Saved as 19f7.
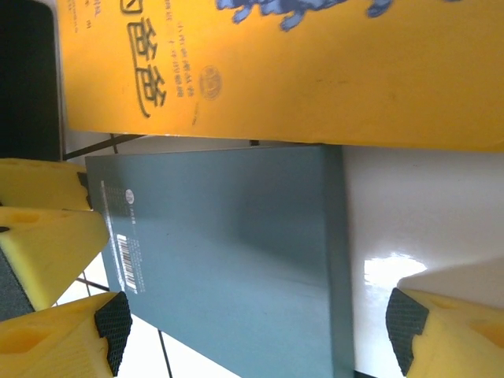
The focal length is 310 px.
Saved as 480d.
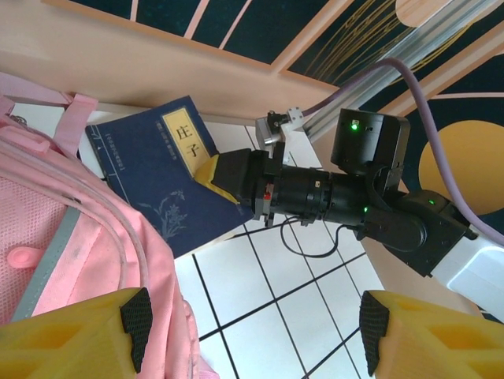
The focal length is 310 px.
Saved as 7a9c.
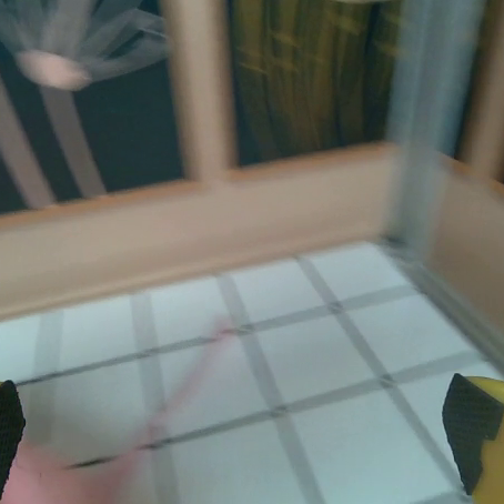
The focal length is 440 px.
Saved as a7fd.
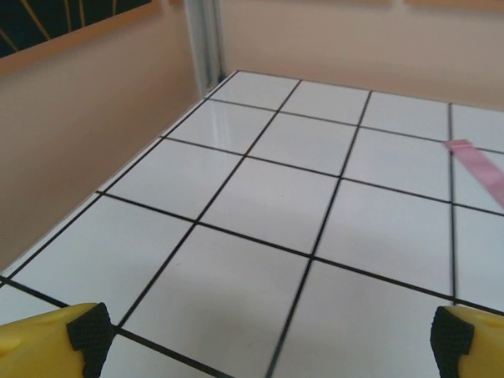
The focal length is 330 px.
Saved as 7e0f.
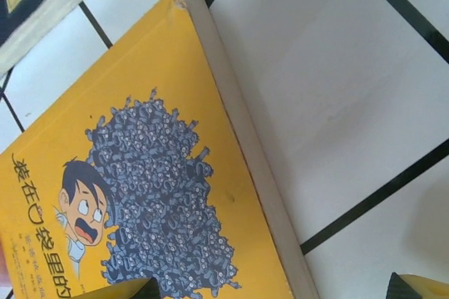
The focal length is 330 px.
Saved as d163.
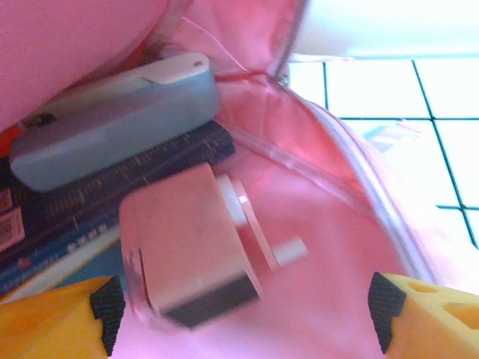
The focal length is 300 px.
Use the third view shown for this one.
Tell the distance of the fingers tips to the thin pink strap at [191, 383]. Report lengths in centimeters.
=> 32.2 cm.
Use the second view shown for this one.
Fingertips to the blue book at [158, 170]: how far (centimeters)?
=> 30.7 cm.
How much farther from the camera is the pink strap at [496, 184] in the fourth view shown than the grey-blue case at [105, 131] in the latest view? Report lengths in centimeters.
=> 10.8 cm.
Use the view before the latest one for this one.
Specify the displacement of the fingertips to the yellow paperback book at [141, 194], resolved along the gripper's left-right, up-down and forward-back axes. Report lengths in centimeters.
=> Left by 5.6 cm / up by 0.0 cm / forward by 5.5 cm.
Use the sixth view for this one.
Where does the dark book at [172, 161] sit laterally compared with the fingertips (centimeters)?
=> Left by 5.0 cm.
